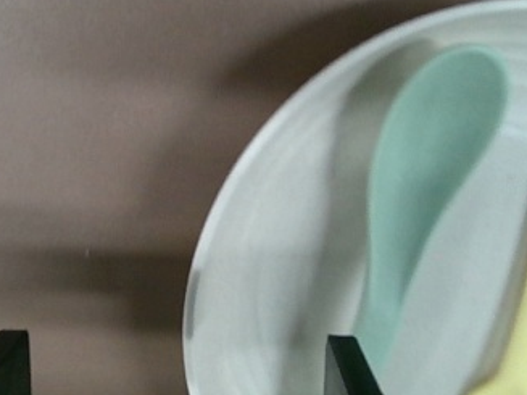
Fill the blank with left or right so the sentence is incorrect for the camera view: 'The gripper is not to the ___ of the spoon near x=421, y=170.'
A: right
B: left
B: left
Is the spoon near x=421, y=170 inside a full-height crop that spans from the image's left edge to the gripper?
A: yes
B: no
B: no
